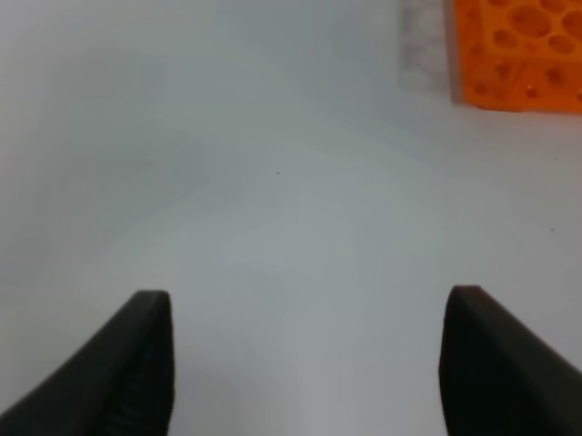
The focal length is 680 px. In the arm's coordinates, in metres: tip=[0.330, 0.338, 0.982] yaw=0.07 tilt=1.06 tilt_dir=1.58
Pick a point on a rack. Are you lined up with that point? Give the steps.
Rack: pixel (552, 20)
Where the gripper would land, going straight down: below the image
Error right in the image: about 0.187 m
Error up in the image: about 0.294 m
Image right, in the arm's axes = (cos(yaw), sin(yaw)) = (cos(0.07), sin(0.07)) = (0.998, 0.070)
Image up, in the arm's axes = (-sin(yaw), cos(yaw)) = (-0.070, 0.998)
Move = error right * image right + error up * image up = 0.187 * (0.998, 0.070) + 0.294 * (-0.070, 0.998) = (0.166, 0.307) m
Goal = tip + move = (0.330, 0.338) + (0.166, 0.307) = (0.496, 0.645) m
Distance to move = sqrt(0.166^2 + 0.307^2) = 0.349 m
Lined up (within 0.02 m)? 0.349 >= 0.02, so no
